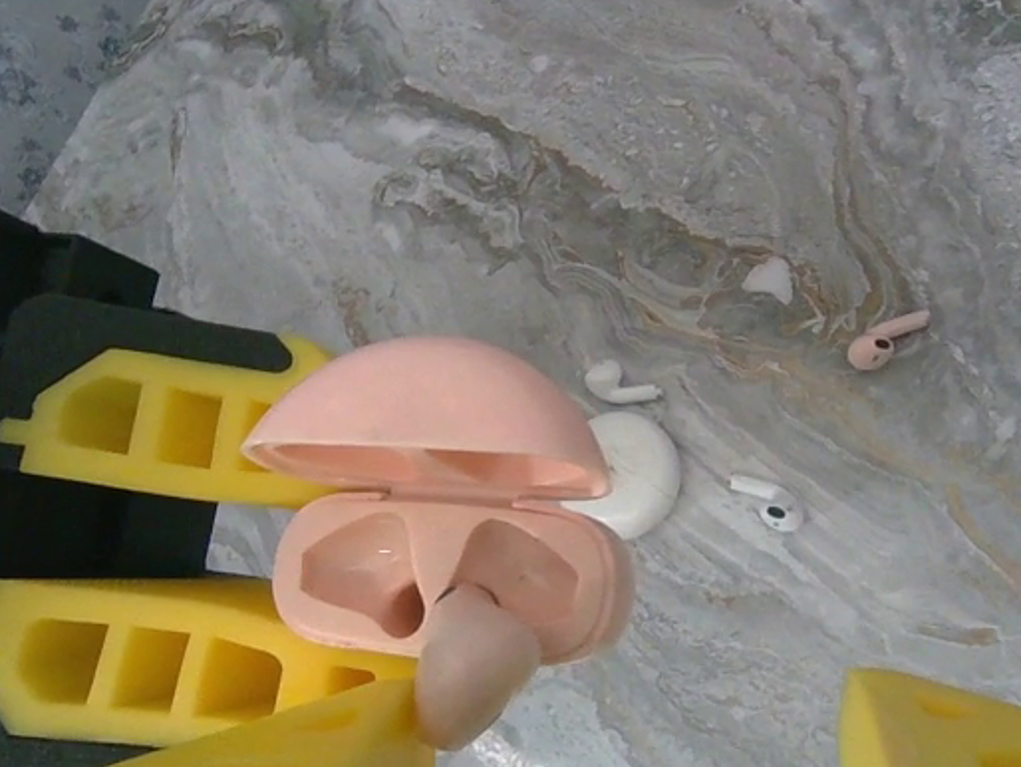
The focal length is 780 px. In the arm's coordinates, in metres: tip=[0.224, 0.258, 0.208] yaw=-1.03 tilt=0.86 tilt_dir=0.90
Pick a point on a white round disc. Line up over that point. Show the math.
White round disc: pixel (636, 471)
Going straight down, the gripper lands at: (851, 699)
Error right in the picture ≈ -0.066 m
Error up in the picture ≈ 0.082 m
Picture right, in the arm's axes = (cos(yaw), sin(yaw)) = (cos(-1.03), sin(-1.03)) = (0.515, -0.857)
Picture up, in the arm's axes = (-sin(yaw), cos(yaw)) = (0.857, 0.515)
Move = error right × picture right + error up × picture up = -0.066 × (0.515, -0.857) + 0.082 × (0.857, 0.515) = (0.036, 0.099) m
Target = tip + move = (0.224, 0.258) + (0.036, 0.099) = (0.260, 0.357) m
Distance to move = √(0.036² + 0.099²) = 0.105 m
Lined up already (within 0.02 m)? 0.105 ≥ 0.02, so no
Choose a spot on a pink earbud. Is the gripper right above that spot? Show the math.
Pink earbud: pixel (884, 342)
Going straight down, the gripper lands at: (851, 699)
Error right in the picture ≈ 0.027 m
Error up in the picture ≈ 0.120 m
Picture right, in the arm's axes = (cos(yaw), sin(yaw)) = (cos(-1.03), sin(-1.03)) = (0.515, -0.857)
Picture up, in the arm's axes = (-sin(yaw), cos(yaw)) = (0.857, 0.515)
Move = error right × picture right + error up × picture up = 0.027 × (0.515, -0.857) + 0.120 × (0.857, 0.515) = (0.117, 0.039) m
Target = tip + move = (0.224, 0.258) + (0.117, 0.039) = (0.341, 0.297) m
Distance to move = √(0.117² + 0.039²) = 0.123 m
Lined up (within 0.02 m)? 0.123 ≥ 0.02, so no
